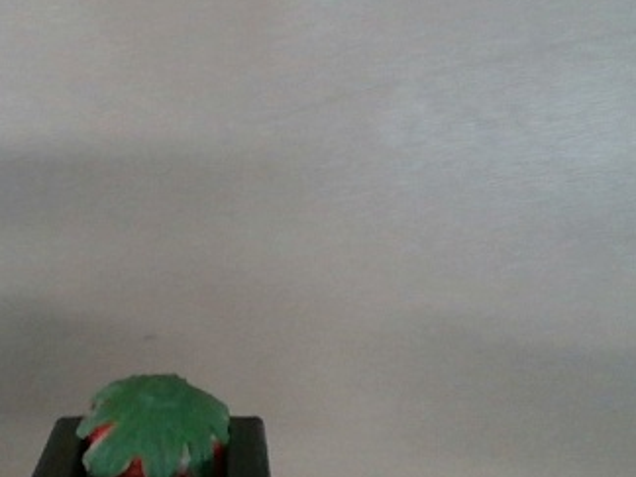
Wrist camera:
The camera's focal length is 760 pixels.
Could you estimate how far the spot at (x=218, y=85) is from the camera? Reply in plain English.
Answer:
Approximately 26.9 cm.
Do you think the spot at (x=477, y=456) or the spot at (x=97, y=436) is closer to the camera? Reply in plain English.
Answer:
The closer one is the spot at (x=97, y=436).
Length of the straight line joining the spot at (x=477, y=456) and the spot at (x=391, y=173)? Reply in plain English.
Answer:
They're about 10.6 cm apart.
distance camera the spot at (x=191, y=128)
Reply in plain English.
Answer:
The camera is 27.0 cm from the spot at (x=191, y=128).
